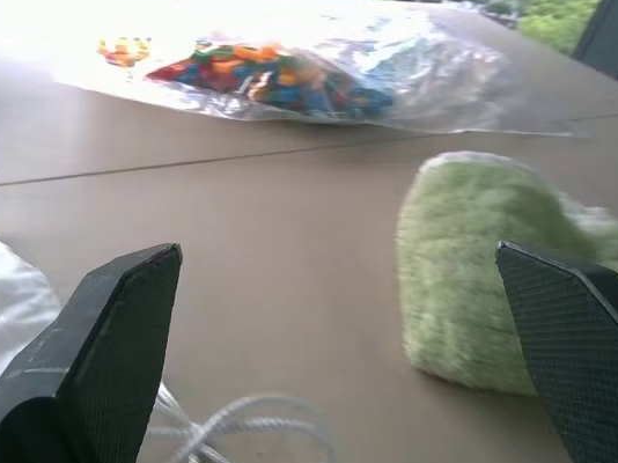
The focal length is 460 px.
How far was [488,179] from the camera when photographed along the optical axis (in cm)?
19.6

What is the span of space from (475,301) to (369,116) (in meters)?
0.212

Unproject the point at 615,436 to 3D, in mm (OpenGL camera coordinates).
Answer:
(45, -30, -67)

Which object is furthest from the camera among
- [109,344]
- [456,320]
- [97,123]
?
[97,123]

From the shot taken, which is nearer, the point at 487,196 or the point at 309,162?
the point at 487,196

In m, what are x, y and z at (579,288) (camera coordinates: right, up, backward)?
(0.044, -0.009, -0.075)

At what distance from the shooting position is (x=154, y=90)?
335 mm

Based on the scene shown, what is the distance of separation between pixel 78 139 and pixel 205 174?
0.087m

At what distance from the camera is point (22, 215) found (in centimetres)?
23.1

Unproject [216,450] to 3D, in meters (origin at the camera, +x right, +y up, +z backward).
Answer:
(-0.032, -0.076, -0.155)

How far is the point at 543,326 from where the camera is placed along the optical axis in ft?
0.284

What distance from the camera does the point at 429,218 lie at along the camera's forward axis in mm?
202

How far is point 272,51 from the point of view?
340mm

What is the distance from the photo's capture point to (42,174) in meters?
0.259

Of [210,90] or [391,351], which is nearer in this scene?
[391,351]

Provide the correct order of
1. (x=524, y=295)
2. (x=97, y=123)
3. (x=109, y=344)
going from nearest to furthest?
(x=109, y=344) < (x=524, y=295) < (x=97, y=123)

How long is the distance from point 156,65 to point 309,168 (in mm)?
140

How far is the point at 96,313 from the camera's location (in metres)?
0.066

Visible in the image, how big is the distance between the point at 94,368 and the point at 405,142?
0.337 meters

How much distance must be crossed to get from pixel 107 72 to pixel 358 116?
0.194 metres

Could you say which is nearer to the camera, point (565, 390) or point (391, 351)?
point (565, 390)

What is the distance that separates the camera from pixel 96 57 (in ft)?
1.144

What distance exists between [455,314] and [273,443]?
0.084 meters
